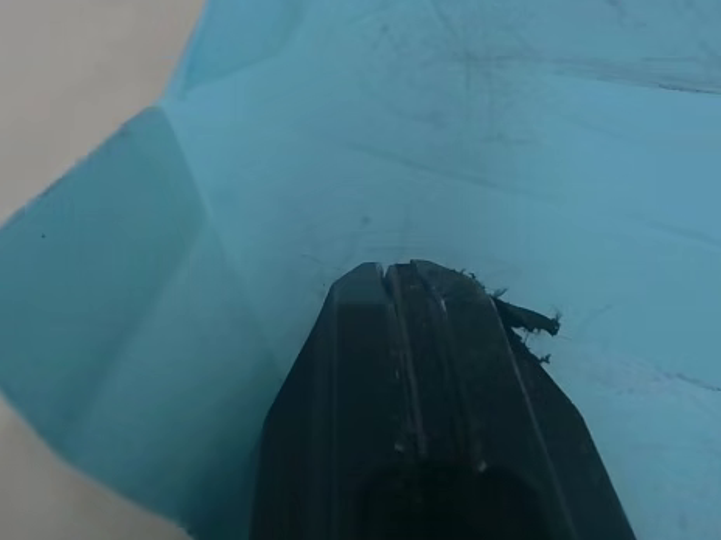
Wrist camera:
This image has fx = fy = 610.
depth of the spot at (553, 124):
114 mm
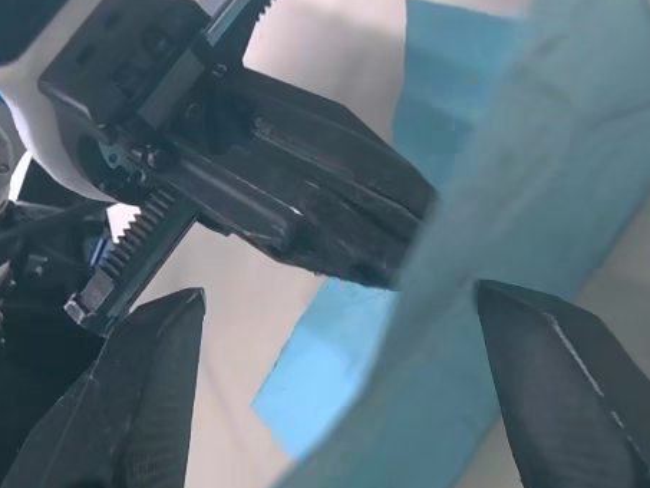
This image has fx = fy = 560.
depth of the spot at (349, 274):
99 mm
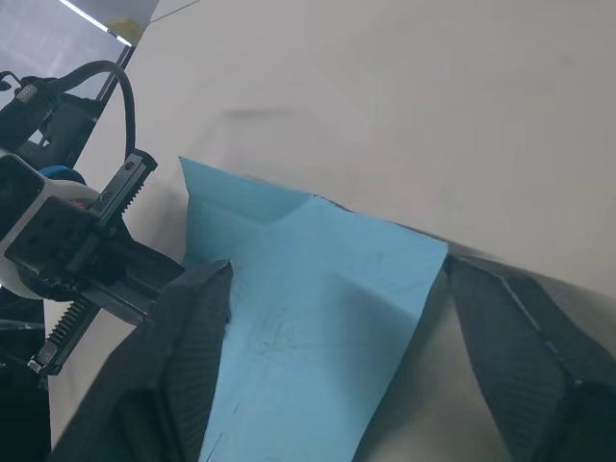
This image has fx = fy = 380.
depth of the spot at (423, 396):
92 mm
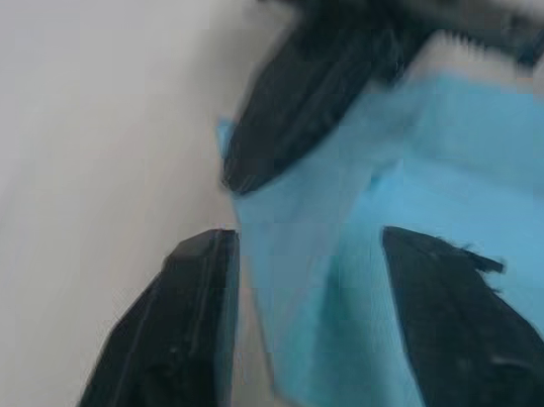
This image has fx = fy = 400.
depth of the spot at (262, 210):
135 mm
